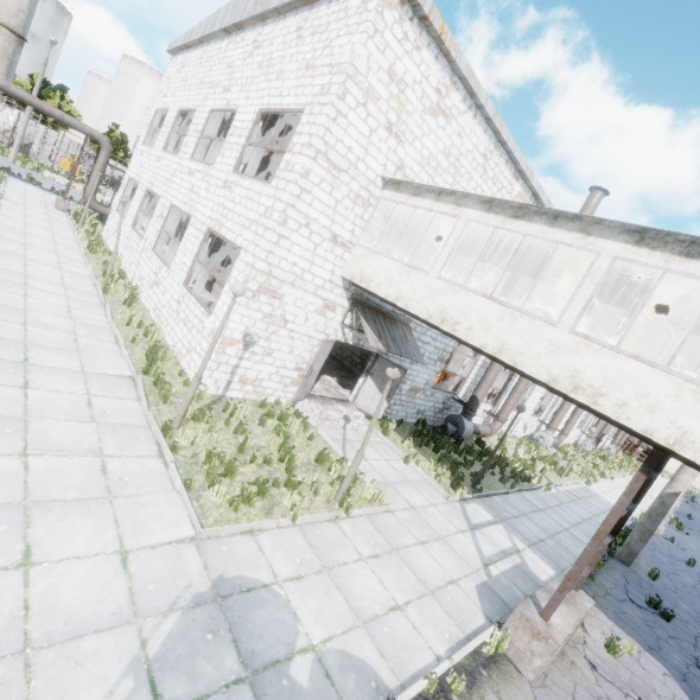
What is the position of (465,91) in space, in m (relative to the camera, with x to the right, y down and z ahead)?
(3.44, -7.69, 11.09)

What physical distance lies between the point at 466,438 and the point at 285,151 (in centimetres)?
1604

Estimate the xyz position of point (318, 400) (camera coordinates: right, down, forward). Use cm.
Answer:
(-107, 170, 1302)

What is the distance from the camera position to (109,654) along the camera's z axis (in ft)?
13.2

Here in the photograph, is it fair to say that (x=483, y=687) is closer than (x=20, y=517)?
No

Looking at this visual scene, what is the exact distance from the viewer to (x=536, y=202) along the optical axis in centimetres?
1584

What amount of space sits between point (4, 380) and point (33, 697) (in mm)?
5636

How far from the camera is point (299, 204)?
957cm

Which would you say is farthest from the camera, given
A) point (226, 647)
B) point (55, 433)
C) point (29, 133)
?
point (29, 133)

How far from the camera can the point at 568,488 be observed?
2059 cm

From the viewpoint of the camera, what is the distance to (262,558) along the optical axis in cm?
615

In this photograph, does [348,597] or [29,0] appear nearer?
[348,597]

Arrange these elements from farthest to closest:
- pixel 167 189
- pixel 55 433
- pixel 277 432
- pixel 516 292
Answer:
pixel 516 292
pixel 167 189
pixel 277 432
pixel 55 433

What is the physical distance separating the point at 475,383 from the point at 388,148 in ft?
43.0

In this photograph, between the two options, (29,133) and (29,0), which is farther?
(29,0)

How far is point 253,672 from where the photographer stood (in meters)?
4.53

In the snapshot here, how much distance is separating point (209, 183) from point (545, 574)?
15702 mm

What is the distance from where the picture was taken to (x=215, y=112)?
14.6 metres

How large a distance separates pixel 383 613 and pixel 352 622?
0.70 meters

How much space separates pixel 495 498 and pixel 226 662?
1148 centimetres

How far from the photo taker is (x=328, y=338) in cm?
1220

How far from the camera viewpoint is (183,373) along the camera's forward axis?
10.5m

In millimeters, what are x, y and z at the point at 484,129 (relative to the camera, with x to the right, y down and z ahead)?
(4403, -7214, 12221)
